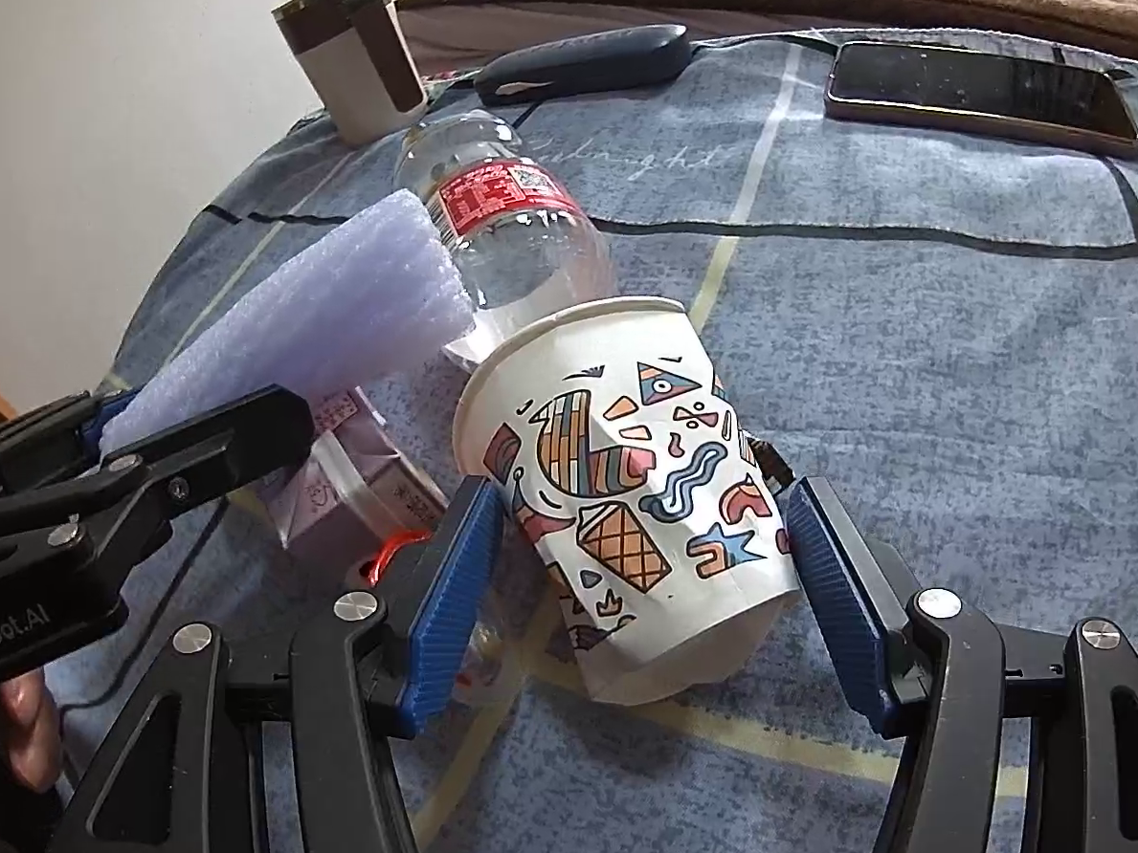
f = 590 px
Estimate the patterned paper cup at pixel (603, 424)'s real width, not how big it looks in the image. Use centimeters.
Approx. 4.7 cm.
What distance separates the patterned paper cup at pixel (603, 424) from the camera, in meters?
Approx. 0.113 m.
